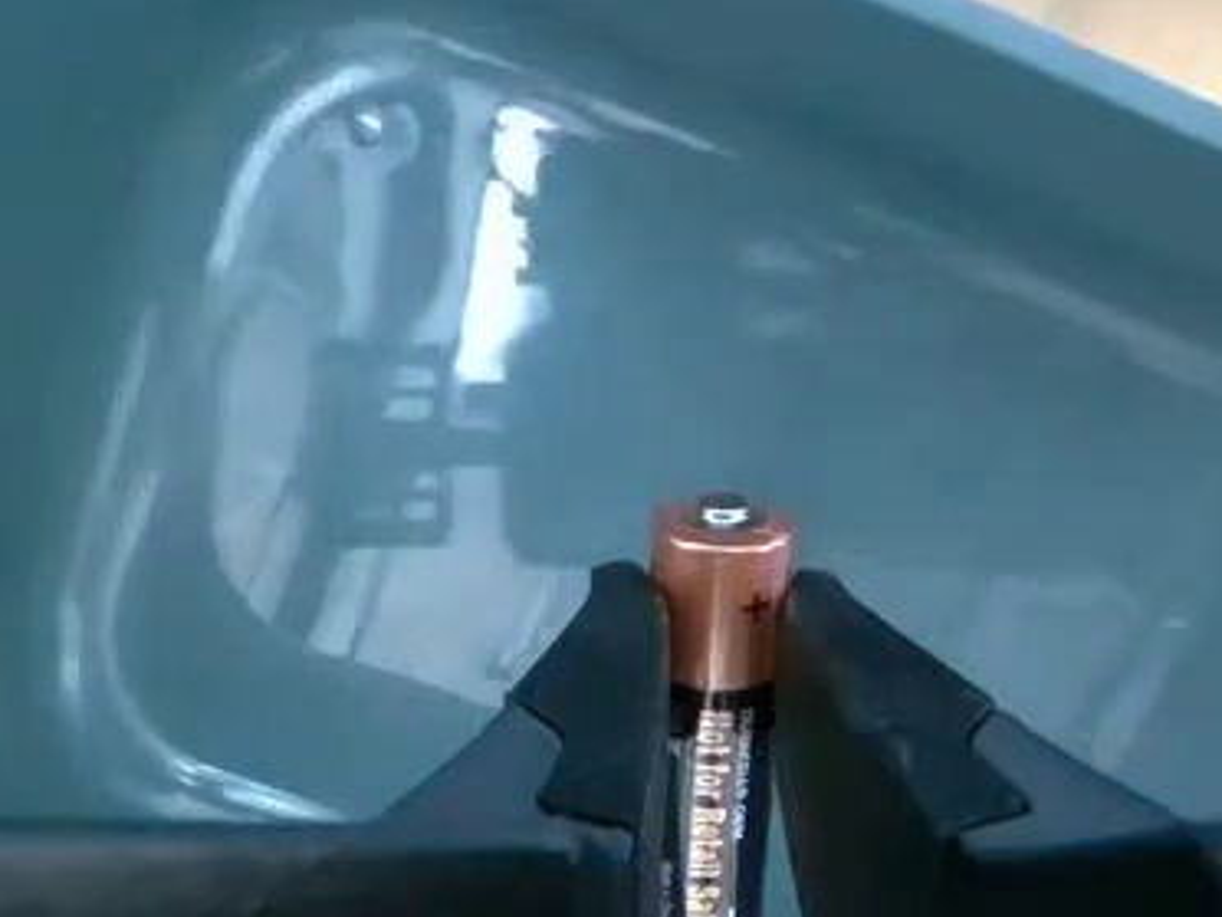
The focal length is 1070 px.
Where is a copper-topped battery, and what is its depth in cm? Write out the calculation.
Position in the image: (724, 543)
Opposite edges: (721, 494), (721, 688)
Apparent size = 688 - 494 = 194 px
True size ≈ 1.7 cm
Distance = focal length × true size / apparent size = 1070 × 1.7 / 194 = 9.4 cm
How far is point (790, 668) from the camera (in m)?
0.09
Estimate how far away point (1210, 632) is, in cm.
14.2
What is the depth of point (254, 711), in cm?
14.2
